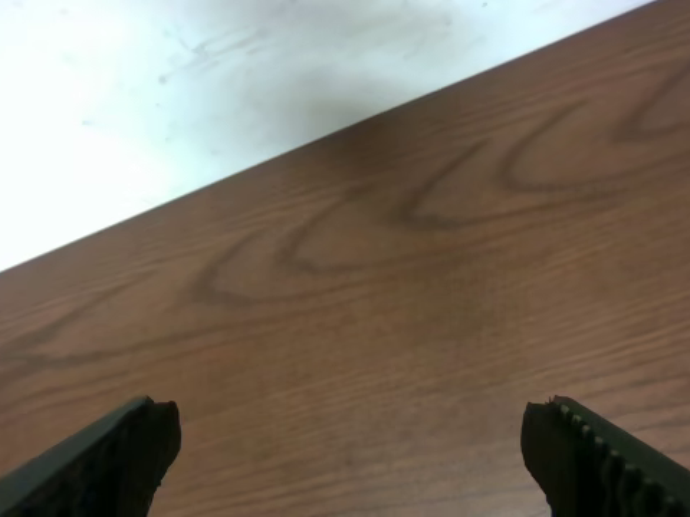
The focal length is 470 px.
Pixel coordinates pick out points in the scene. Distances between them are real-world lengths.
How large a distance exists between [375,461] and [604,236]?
25.6cm

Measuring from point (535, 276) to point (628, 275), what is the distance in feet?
0.227

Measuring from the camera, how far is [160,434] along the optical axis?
9.8cm

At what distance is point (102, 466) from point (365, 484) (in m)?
0.326

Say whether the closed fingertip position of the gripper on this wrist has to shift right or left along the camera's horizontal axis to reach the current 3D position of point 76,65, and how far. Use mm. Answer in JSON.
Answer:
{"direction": "left", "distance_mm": 171}

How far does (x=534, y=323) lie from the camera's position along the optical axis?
365 millimetres

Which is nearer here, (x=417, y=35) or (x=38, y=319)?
(x=417, y=35)

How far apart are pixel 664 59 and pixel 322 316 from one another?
0.369 meters

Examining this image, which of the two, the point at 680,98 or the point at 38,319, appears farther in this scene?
the point at 38,319

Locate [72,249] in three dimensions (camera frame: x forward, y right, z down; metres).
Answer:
(0.487, -0.283, -0.010)

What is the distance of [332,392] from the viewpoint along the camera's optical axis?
38.8 centimetres

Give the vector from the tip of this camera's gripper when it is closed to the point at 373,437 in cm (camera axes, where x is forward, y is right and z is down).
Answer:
(27.6, 2.2, 10.9)

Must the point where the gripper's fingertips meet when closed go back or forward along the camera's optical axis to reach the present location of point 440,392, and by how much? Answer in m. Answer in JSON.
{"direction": "forward", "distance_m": 0.273}

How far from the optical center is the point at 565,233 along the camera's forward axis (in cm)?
37.6

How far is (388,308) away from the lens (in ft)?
1.295

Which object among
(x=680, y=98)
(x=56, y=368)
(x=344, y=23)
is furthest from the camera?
(x=56, y=368)

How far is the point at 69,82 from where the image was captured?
30.7cm

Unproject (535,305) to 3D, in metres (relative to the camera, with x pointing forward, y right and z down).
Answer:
(0.368, 0.152, 0.037)

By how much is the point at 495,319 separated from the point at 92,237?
0.404 m

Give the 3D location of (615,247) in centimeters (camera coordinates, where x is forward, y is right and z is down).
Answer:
(36.5, 21.5, -0.9)

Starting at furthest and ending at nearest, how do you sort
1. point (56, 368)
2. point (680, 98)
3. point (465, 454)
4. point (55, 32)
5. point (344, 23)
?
point (56, 368)
point (680, 98)
point (465, 454)
point (344, 23)
point (55, 32)

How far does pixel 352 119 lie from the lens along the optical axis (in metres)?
0.441

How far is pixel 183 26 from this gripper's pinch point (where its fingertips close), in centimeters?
28.8

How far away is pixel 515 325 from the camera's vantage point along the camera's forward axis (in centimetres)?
36.8

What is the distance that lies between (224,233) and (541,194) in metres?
0.288

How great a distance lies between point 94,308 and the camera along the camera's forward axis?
0.463 m
